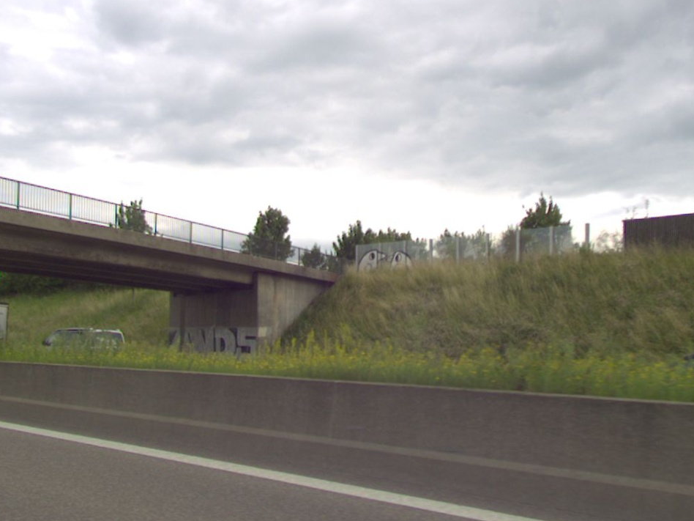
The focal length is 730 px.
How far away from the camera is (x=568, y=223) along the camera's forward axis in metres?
76.7

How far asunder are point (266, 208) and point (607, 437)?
68069mm

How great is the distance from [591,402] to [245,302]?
3809cm

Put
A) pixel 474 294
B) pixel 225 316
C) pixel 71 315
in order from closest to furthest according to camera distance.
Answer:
pixel 474 294, pixel 225 316, pixel 71 315

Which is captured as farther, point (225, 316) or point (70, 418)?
point (225, 316)

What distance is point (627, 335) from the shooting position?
101 feet

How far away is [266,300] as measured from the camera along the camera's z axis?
143 feet

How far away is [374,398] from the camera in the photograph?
747cm

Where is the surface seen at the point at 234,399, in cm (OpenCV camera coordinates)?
(-137, 165, 878)

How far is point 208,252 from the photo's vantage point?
125 feet

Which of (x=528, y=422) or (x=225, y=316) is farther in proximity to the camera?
(x=225, y=316)

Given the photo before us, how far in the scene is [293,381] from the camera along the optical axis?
8195 millimetres

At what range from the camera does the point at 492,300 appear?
37.6 m

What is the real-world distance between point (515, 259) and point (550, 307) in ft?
20.8

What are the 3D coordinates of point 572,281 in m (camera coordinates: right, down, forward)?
(11.03, 1.03, 36.09)

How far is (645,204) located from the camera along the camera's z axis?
4025 cm

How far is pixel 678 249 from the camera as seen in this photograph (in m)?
36.2

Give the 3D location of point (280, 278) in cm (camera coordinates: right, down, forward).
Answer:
(-409, 112, 4499)

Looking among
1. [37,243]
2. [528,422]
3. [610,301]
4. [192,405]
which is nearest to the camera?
[528,422]

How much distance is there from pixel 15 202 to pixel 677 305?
2740cm

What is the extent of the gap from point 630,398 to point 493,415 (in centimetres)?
119

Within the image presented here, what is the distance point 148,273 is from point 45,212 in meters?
9.73

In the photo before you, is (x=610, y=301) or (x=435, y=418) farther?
(x=610, y=301)
